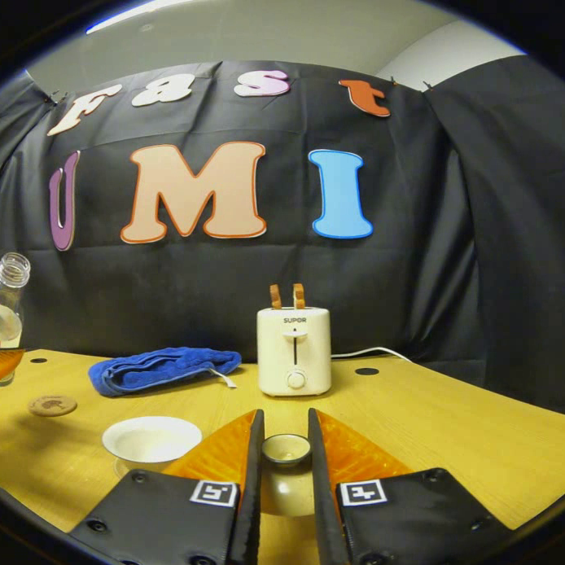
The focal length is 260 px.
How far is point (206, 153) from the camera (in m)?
0.619
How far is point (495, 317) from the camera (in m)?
0.564
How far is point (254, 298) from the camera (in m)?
0.677
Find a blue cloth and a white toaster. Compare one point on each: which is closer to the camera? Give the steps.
Blue cloth: pixel (120, 375), depth ≈ 39.6 cm
White toaster: pixel (293, 330), depth ≈ 44.3 cm
Compare the depths: 39.6 < 44.3
Answer: blue cloth
